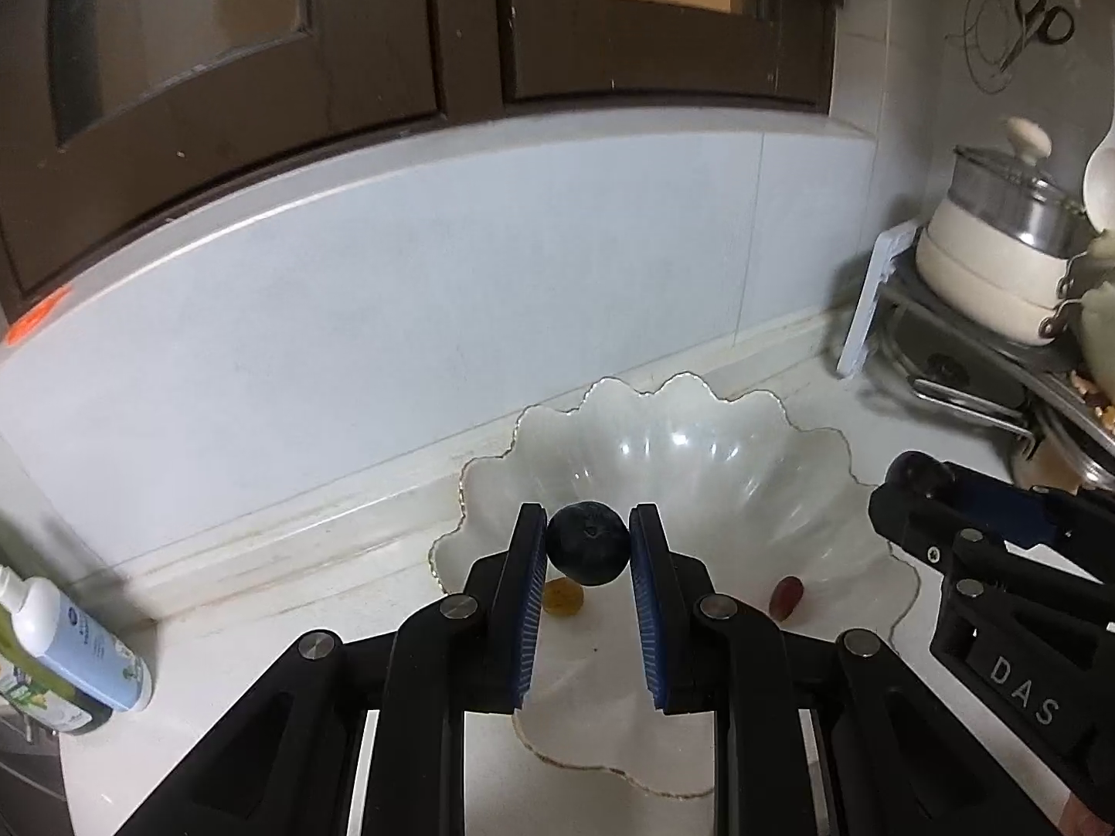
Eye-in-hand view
Input: If I put my fingers on the left side of the reddish fruit at x=787, y=592, from the camera's view, are they between the reddish fruit at x=787, y=592 and the small round dark fruit at x=586, y=535?
Output: Yes
Input: If a tool sweeps the reddish fruit at x=787, y=592 rightward in the camera image, does the reddish fruit at x=787, y=592 get closer to the small round dark fruit at x=586, y=535?
Output: No
Input: A card covers exactly one half of the image, left or right. Which half must it be if the part of the scalloped white bowl at x=757, y=497 is hidden?
Output: Right
Input: Which of the small round dark fruit at x=586, y=535 or the reddish fruit at x=787, y=592 could the wrist camera touch with a longer straight move?
Output: The reddish fruit
